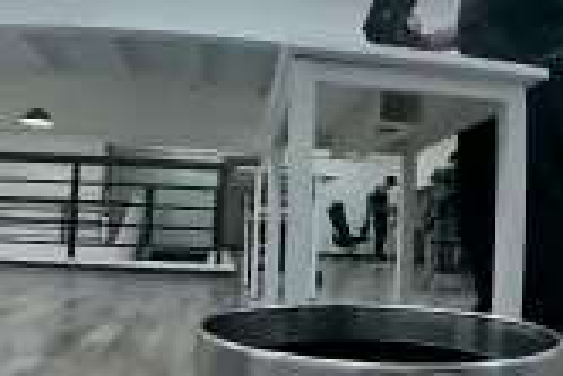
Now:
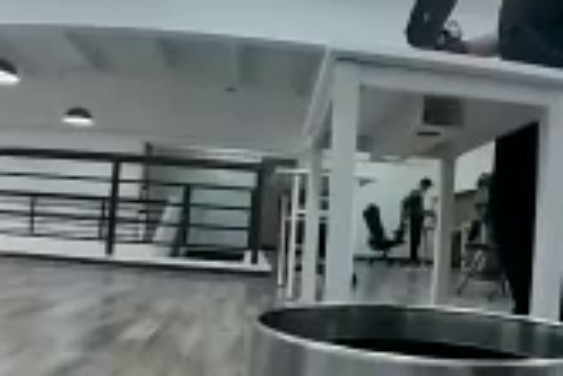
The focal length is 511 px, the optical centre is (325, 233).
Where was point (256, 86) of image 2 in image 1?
[218, 85]
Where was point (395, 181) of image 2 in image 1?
[356, 178]
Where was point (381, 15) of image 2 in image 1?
[340, 11]
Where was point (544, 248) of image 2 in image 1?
[505, 242]
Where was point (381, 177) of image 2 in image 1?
[342, 174]
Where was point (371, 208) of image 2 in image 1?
[335, 205]
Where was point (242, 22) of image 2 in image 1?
[202, 20]
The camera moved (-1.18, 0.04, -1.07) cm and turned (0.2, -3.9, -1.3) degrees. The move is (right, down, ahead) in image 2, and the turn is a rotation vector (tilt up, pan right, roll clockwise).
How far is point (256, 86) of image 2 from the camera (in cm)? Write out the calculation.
In image 1: (218, 85)
Lens distortion: small
Without the rotation = (218, 85) rotated by (-0.2, 3.9, 1.3) degrees = (257, 87)
Parallax in x = 257 - 256 = 1 px, too small to triangulate
Depth ≈ 565.2 cm
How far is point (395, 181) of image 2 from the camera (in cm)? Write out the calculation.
In image 1: (356, 178)
Lens distortion: small
Without the rotation = (356, 178) rotated by (-0.2, 3.9, 1.3) degrees = (392, 181)
Parallax in x = 392 - 395 = -3 px, too small to triangulate
Depth ≈ 605.2 cm
